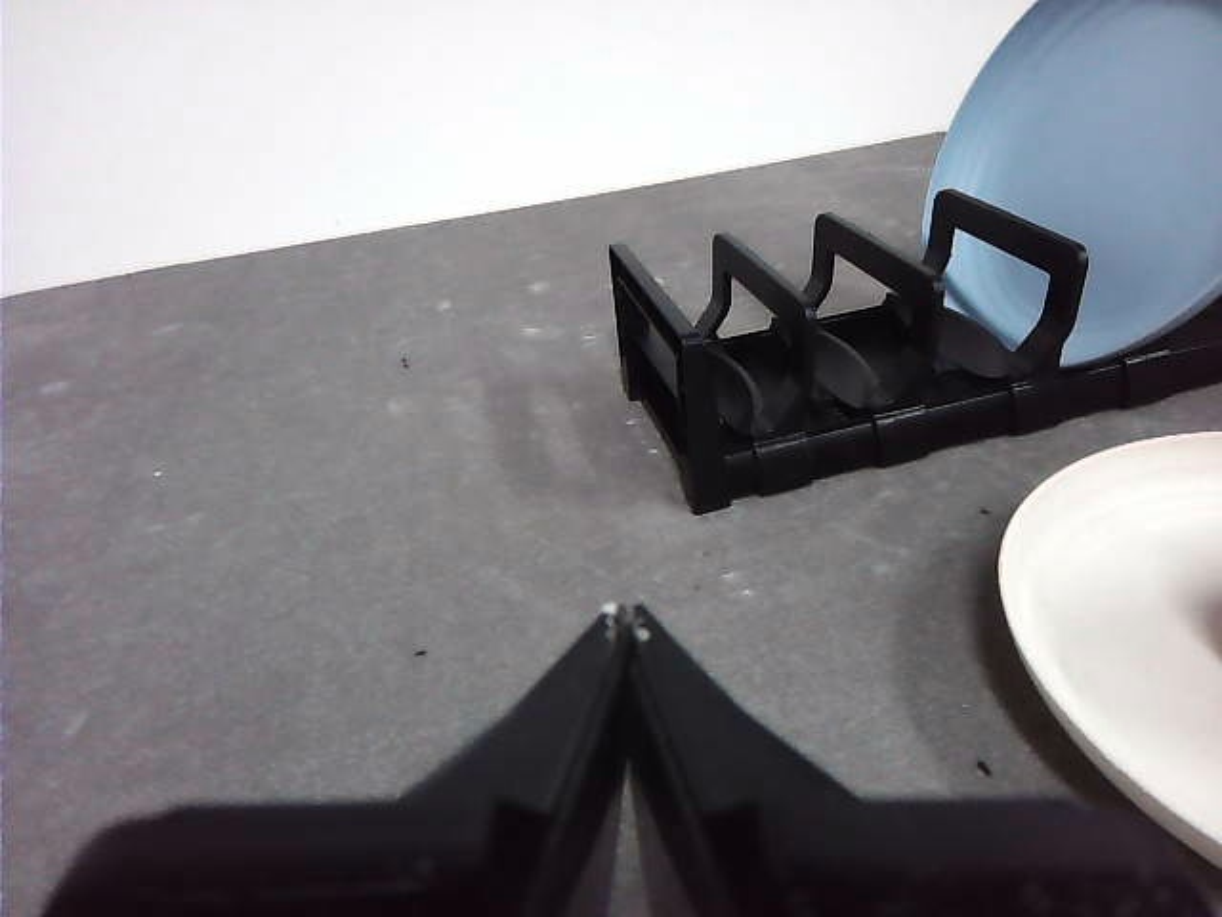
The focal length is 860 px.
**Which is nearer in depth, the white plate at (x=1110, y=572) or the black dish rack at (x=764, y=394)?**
The white plate.

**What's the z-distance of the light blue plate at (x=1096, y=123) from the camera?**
0.410 metres.

